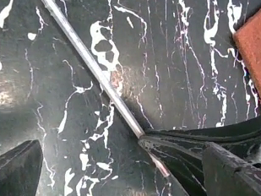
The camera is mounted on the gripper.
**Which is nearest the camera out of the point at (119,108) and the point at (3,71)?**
The point at (3,71)

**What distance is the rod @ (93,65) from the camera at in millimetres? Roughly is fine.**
Approx. 279 millimetres

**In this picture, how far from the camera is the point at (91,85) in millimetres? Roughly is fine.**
Approx. 282 millimetres

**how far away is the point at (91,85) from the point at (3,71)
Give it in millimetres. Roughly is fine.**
Approx. 73 millimetres

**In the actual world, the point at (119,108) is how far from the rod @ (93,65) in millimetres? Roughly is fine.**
Approx. 45 millimetres

